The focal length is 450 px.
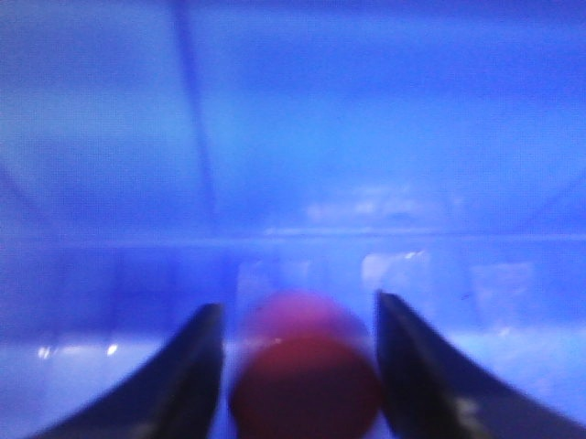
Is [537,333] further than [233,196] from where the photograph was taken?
Yes

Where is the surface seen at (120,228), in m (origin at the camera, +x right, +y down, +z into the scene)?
(-0.071, 0.008, 0.189)

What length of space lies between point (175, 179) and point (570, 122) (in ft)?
0.43

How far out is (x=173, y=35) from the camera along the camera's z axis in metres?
0.11

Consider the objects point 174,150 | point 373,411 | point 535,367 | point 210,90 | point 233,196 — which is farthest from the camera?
point 535,367

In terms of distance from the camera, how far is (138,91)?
12.1 cm

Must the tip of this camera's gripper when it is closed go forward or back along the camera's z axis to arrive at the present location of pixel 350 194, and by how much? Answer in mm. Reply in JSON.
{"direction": "forward", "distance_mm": 57}

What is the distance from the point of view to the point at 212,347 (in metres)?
0.09

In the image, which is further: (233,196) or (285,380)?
(233,196)

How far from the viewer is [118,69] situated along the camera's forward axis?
4.48 inches

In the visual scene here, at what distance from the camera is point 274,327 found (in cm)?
12.5

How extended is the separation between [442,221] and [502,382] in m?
0.13

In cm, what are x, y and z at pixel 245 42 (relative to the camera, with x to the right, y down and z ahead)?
(-1.1, -4.0, 10.9)

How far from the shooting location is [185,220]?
0.19m

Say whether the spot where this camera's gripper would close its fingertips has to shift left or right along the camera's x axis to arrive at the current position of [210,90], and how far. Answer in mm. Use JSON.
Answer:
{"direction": "left", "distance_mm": 24}

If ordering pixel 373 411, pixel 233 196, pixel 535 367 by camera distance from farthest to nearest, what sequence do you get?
pixel 535 367 > pixel 233 196 > pixel 373 411

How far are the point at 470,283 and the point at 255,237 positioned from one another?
101mm

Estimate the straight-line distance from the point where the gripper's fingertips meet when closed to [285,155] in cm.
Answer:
6.0

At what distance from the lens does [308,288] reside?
7.89 inches

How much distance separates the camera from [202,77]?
0.12m

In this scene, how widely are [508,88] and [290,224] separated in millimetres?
99

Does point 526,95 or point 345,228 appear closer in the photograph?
point 526,95

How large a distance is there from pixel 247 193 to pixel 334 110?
5.3cm

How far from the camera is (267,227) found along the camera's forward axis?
0.20 m

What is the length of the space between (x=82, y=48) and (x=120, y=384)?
7.7 cm

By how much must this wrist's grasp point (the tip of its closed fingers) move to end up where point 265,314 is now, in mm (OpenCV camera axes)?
(-14, 13, 77)

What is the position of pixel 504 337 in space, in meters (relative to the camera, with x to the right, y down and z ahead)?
(0.093, 0.056, 0.199)
